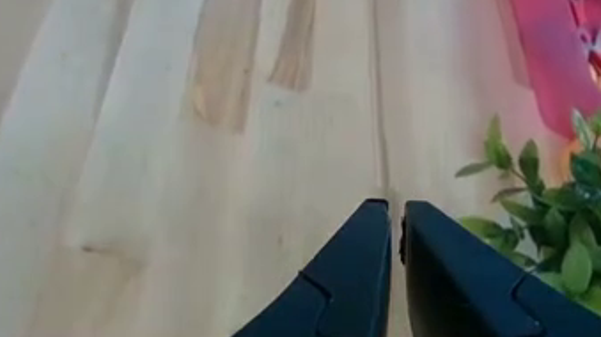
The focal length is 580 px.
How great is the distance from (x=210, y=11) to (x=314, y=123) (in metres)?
0.11

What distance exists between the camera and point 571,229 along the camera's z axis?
289mm

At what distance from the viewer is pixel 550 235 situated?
0.30 meters

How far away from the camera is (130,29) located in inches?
15.13

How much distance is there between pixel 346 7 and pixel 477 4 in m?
0.16

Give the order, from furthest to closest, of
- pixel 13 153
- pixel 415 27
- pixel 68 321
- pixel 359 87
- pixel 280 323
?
pixel 415 27 > pixel 359 87 > pixel 13 153 > pixel 68 321 > pixel 280 323

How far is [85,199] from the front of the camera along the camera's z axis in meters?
0.32

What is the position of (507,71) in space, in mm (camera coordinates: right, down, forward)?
(193, -90, 519)

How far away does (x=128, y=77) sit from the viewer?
366 millimetres

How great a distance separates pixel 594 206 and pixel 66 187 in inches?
10.86

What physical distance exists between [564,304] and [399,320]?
0.30 meters

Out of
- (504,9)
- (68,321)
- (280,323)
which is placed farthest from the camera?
(504,9)

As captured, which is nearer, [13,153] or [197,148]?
[13,153]

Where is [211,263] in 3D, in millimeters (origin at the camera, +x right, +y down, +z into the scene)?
(-48, 52, 328)

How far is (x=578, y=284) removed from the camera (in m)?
0.28

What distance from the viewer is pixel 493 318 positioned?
6.3cm

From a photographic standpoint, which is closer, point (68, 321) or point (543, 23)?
point (68, 321)

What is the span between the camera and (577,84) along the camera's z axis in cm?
47.4

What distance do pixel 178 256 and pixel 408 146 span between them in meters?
0.19

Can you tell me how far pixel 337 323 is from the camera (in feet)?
0.21

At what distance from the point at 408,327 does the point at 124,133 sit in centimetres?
20.4

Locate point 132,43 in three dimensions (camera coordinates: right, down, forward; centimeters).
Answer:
(-10.8, -8.1, 37.9)

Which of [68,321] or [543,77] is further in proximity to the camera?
[543,77]
